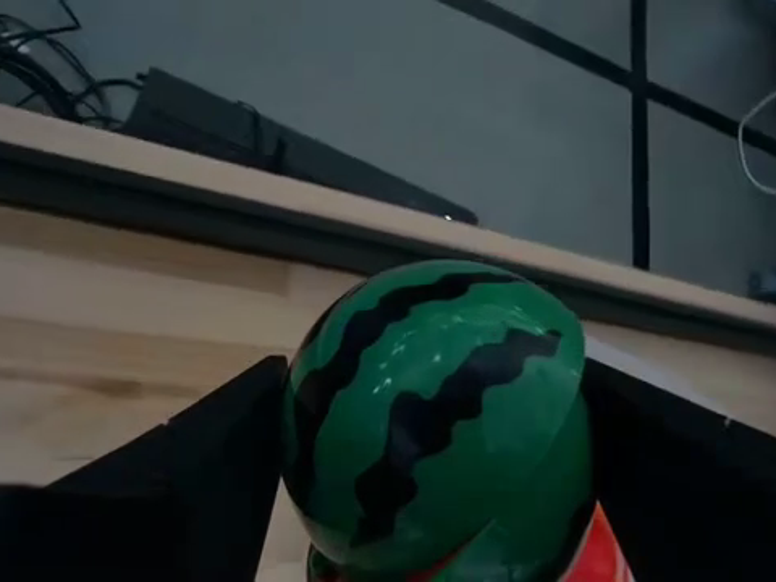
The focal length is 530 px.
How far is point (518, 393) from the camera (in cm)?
7.4
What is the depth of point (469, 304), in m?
0.081
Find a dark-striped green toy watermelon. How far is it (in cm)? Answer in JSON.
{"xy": [438, 463], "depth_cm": 7.2}
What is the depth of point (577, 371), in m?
0.081
